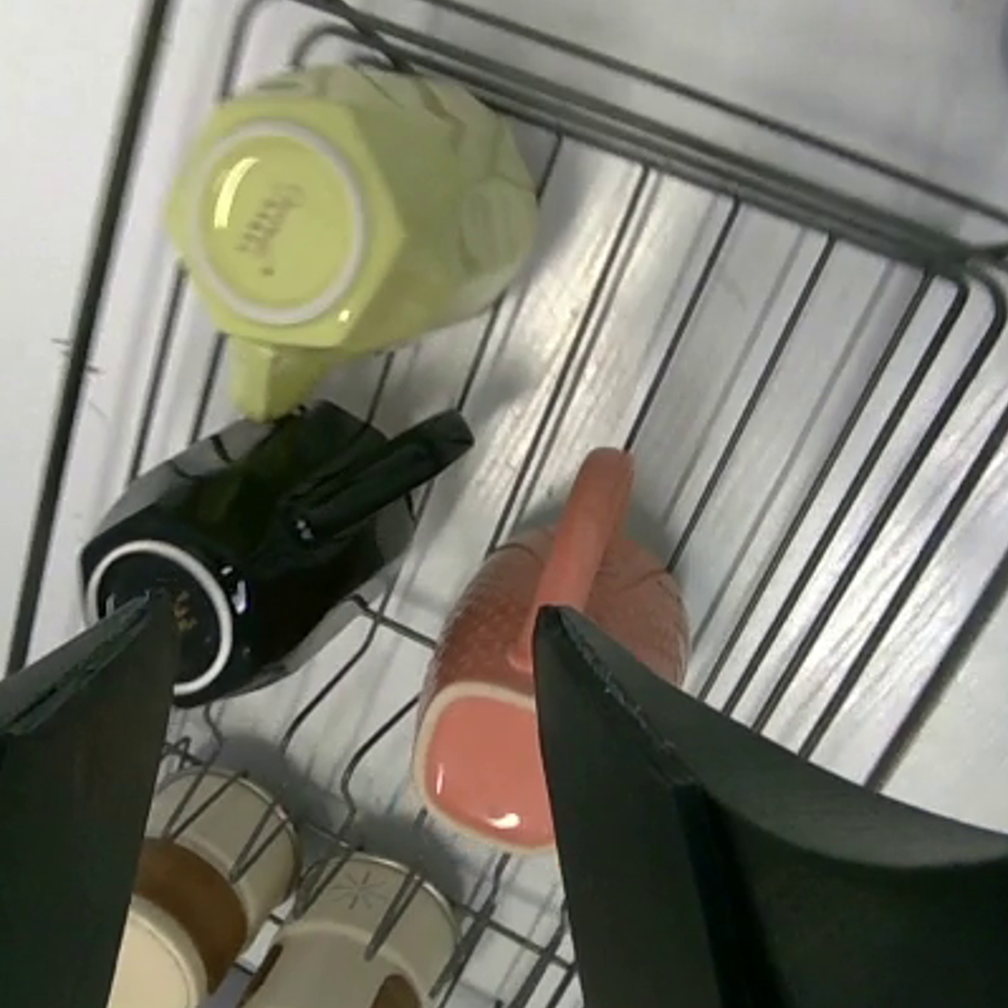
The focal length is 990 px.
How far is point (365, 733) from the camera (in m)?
0.435
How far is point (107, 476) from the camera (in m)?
0.444
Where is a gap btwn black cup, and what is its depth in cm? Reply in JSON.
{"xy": [256, 552], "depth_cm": 28.3}
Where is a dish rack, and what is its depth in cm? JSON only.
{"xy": [774, 145], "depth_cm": 31.6}
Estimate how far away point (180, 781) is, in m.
0.435
